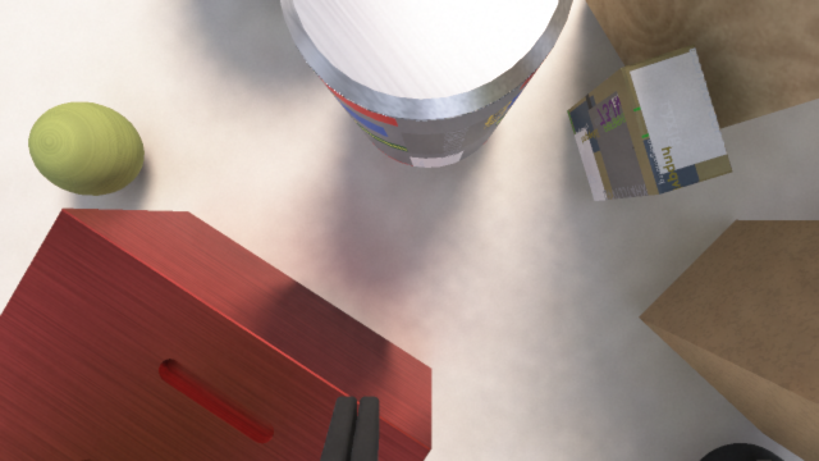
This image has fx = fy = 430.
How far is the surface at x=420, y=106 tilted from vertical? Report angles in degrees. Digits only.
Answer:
45
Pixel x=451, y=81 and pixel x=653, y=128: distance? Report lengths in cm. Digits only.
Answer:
8.6
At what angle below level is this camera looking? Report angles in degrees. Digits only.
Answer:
86
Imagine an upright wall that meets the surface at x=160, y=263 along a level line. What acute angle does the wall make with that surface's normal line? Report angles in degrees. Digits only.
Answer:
89
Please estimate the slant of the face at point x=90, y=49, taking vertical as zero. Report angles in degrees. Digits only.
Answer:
90
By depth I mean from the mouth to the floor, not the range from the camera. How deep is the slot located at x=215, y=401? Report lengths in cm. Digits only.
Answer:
0.5
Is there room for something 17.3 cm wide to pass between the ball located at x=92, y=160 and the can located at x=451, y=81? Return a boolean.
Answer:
False
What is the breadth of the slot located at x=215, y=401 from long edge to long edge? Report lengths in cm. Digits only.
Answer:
0.8
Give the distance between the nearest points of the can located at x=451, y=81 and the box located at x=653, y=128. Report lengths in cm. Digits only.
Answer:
3.0
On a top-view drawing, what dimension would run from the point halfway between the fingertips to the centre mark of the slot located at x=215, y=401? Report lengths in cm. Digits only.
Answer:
5.6
